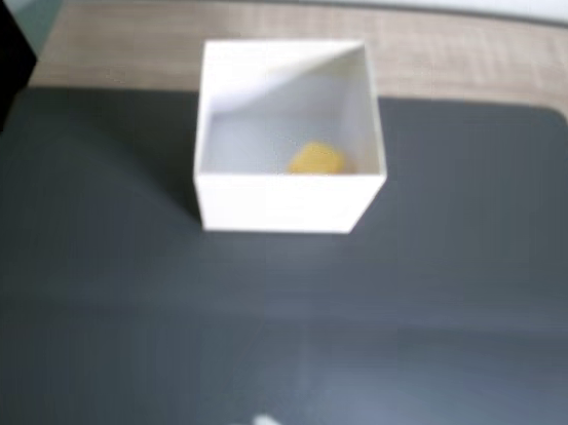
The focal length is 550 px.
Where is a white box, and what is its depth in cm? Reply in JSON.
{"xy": [287, 200], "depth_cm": 50.7}
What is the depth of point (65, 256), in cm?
55.3
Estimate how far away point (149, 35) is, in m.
0.73
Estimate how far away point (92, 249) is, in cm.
55.9
